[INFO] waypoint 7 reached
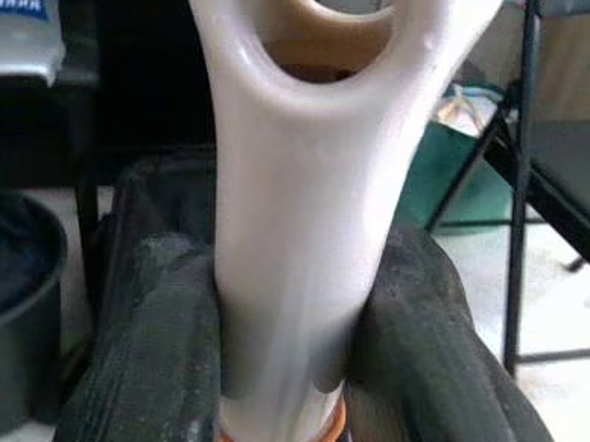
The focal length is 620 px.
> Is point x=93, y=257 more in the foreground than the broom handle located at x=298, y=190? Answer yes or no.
no
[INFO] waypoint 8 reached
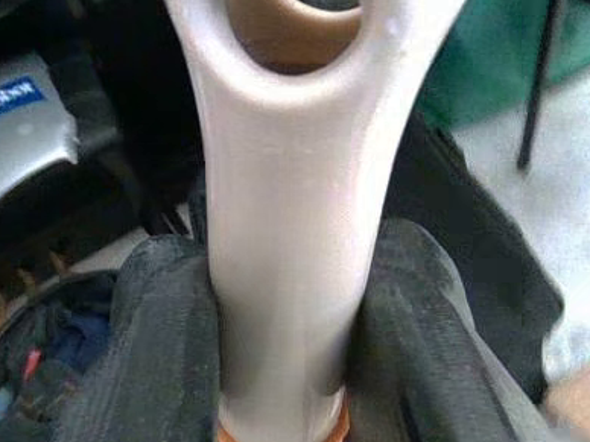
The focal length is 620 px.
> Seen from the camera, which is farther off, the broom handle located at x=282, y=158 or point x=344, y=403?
point x=344, y=403
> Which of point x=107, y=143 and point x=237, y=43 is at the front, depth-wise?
point x=237, y=43
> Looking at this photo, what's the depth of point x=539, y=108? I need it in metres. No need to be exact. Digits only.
0.95
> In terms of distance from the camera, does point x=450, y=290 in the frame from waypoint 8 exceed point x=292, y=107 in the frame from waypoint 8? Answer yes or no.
yes
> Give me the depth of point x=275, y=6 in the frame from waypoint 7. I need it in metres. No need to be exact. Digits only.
0.07
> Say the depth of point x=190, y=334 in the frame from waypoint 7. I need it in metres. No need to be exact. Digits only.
0.07
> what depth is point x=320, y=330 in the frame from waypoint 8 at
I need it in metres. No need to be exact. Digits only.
0.08
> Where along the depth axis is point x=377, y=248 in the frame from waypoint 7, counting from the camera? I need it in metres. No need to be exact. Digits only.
0.08
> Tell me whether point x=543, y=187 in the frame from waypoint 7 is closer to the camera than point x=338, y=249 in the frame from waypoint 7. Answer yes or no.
no
